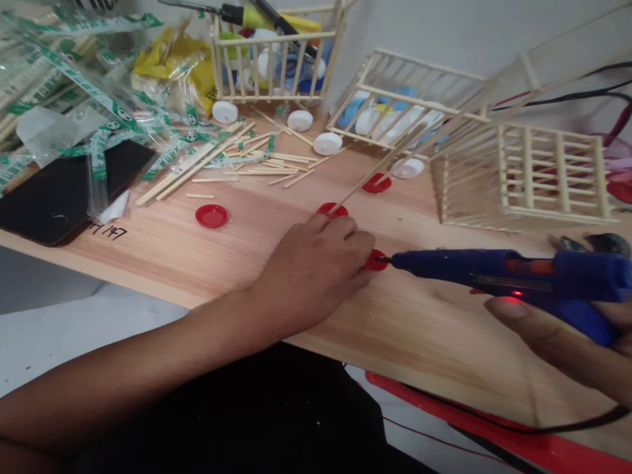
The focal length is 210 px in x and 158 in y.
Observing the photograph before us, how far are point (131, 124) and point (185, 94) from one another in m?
0.083

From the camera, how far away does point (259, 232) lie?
8.43 inches

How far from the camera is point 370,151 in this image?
1.016ft

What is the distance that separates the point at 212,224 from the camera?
0.642 feet

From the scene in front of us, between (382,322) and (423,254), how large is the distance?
0.096 meters

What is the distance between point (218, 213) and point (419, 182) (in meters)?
0.261

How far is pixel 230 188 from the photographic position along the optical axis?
22.0 cm

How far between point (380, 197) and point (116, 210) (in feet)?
0.978

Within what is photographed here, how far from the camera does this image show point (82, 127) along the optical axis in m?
0.161

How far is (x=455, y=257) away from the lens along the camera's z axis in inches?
6.74

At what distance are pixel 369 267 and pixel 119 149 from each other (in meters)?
0.306

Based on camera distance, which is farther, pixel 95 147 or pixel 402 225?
pixel 402 225

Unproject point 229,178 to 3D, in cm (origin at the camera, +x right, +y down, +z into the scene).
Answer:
(-9.8, -9.0, 22.4)

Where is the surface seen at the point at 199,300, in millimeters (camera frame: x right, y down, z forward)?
(-103, 76, 167)

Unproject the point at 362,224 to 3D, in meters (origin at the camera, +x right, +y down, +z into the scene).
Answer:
(0.049, -0.019, 0.265)

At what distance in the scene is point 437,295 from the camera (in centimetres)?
25.7

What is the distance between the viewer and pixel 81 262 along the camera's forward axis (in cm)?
13.8

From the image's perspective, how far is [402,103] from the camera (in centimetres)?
22.5

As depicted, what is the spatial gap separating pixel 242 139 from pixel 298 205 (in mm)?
139
